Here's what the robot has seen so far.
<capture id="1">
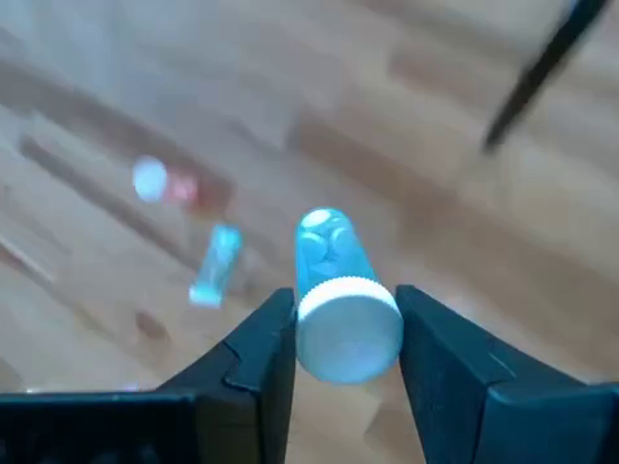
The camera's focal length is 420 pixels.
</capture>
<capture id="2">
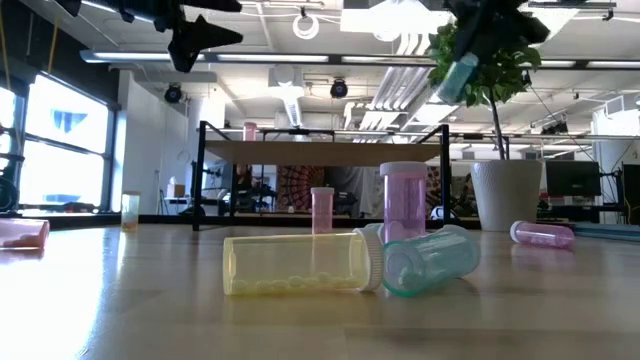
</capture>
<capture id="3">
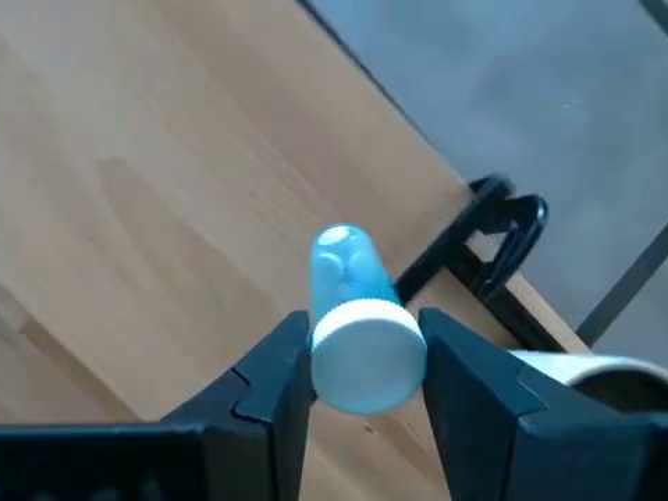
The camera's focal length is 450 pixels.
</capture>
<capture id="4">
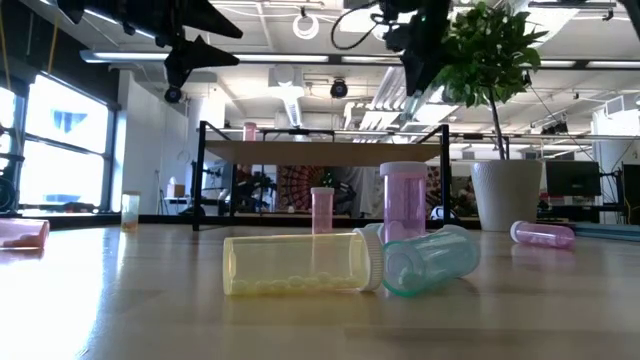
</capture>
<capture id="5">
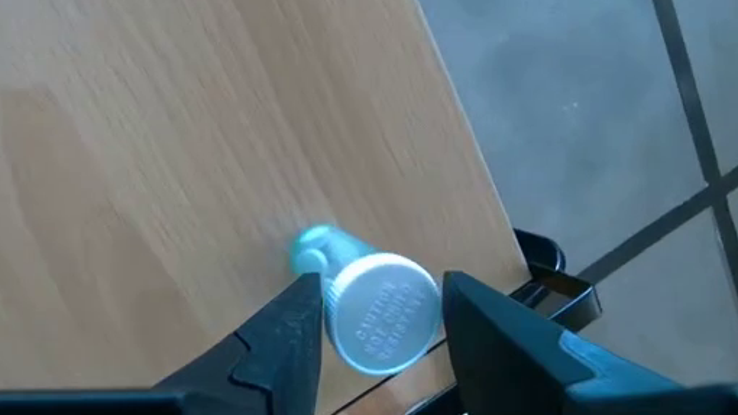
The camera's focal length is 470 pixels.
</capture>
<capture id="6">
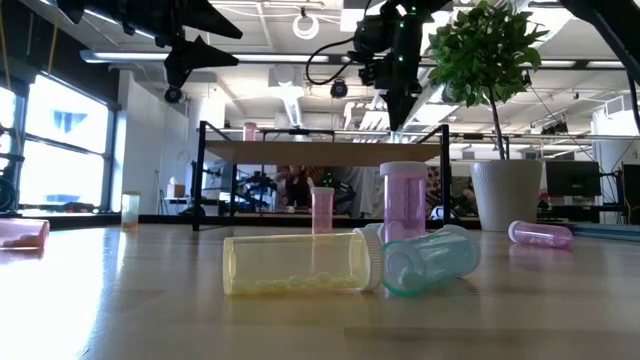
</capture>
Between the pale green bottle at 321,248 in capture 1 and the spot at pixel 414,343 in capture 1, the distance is 2.0 in.
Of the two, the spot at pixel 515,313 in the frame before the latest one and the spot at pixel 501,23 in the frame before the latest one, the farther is the spot at pixel 501,23 in the frame before the latest one.
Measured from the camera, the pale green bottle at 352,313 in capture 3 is 3.7 in away.
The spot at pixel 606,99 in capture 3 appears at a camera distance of 52.8 in.
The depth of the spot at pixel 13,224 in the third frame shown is 8.0 in.
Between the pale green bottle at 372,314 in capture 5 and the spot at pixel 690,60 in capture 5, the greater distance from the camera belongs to the spot at pixel 690,60 in capture 5.
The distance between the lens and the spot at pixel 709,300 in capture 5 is 65.5 in.
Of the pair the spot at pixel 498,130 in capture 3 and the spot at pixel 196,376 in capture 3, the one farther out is the spot at pixel 498,130 in capture 3.
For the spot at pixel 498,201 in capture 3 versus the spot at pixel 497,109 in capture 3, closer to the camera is the spot at pixel 498,201 in capture 3.
